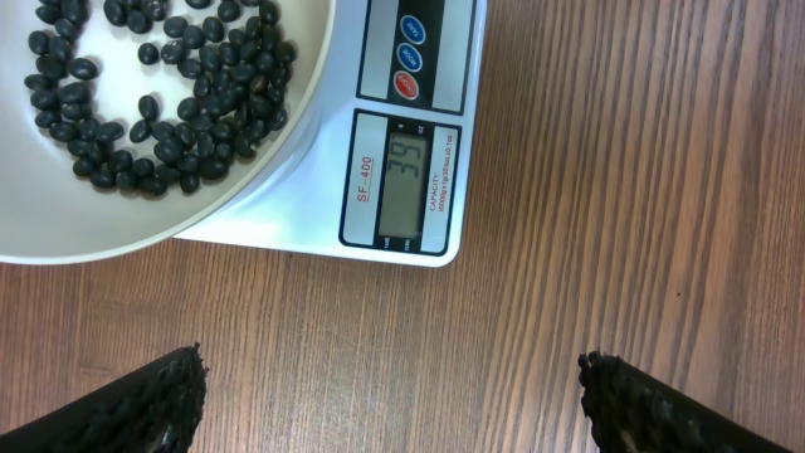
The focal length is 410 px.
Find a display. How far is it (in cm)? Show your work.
Position in the image: (400, 215)
Endpoints: (399, 237), (409, 135)
Apparent size = √((409 - 399)² + (237 - 135)²) = 102 px
Real size ≈ 5.2 cm
Depth = focal length × real size / apparent size = 410 × 5.2 / 102 = 20.9 cm
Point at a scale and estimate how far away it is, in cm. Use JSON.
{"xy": [359, 199], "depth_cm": 20.1}
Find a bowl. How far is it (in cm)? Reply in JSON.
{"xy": [71, 222], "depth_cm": 15.0}
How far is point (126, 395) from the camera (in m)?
0.069
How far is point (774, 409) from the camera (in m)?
0.233
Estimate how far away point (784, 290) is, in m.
0.232
